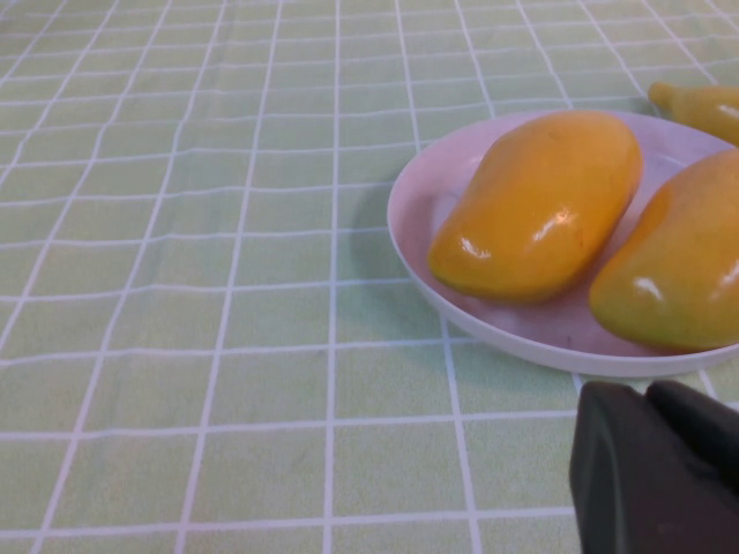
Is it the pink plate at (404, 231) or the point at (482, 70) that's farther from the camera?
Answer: Depth comparison of the pink plate at (404, 231) and the point at (482, 70): the farther is the point at (482, 70).
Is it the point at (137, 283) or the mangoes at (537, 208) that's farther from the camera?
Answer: Depth comparison of the point at (137, 283) and the mangoes at (537, 208): the farther is the point at (137, 283).
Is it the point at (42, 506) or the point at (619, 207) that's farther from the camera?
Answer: Depth comparison of the point at (42, 506) and the point at (619, 207): the farther is the point at (619, 207).
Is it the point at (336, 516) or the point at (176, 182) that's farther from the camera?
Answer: Depth comparison of the point at (336, 516) and the point at (176, 182): the farther is the point at (176, 182).
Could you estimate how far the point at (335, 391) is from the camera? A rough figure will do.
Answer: As far as I can tell, the point at (335, 391) is 279 millimetres from the camera.
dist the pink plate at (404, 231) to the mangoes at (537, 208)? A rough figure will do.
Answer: The real-world distance between the pink plate at (404, 231) and the mangoes at (537, 208) is approximately 77 millimetres.
